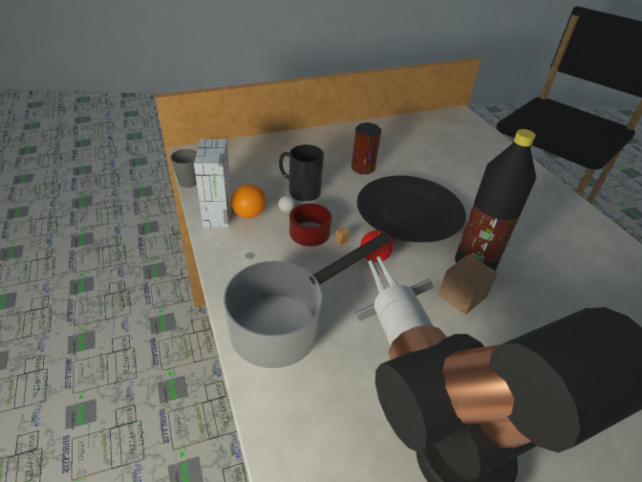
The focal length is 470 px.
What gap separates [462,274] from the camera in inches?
35.58

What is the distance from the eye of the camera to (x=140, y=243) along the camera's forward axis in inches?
79.48

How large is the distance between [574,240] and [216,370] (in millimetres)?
1138

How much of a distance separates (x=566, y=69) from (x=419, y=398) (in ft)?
6.800

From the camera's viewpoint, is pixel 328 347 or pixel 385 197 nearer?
pixel 328 347

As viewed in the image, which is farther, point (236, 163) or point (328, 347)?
point (236, 163)

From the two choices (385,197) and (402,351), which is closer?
(402,351)

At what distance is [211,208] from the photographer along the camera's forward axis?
1.034 m

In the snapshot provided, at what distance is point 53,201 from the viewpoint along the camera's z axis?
2.196 meters

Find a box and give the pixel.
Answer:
(467, 283)

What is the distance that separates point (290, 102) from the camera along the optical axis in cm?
136.1

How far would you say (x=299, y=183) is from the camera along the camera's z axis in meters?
1.128

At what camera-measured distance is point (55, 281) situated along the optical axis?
1.827 m

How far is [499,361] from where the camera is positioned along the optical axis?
48.8 cm

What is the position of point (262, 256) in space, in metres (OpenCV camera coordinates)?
(-0.127, 0.034, 1.009)

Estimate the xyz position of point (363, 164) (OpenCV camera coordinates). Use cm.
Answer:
(11.0, -20.1, 123.5)

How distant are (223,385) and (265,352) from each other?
85.5 centimetres

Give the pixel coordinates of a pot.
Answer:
(281,307)

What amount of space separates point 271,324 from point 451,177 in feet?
2.228
